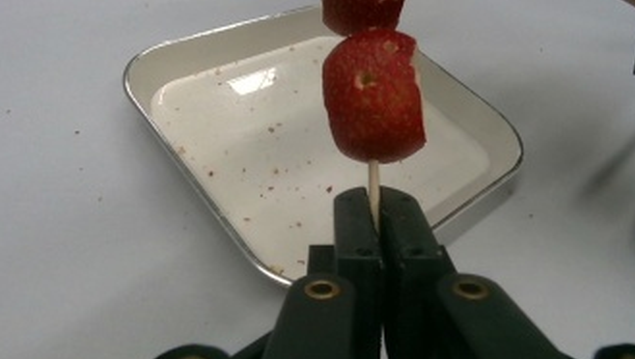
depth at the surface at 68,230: 0.157 metres
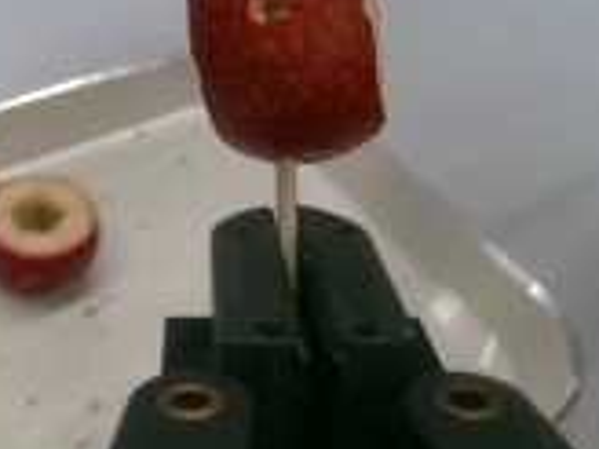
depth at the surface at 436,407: 0.071 metres
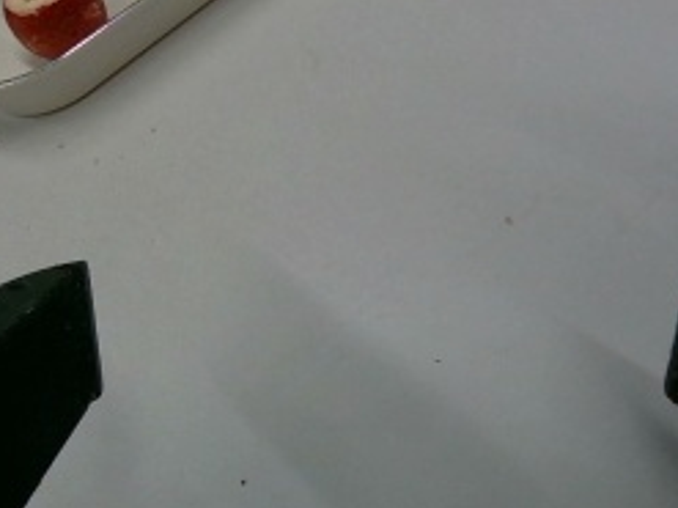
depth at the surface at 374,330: 0.125 metres
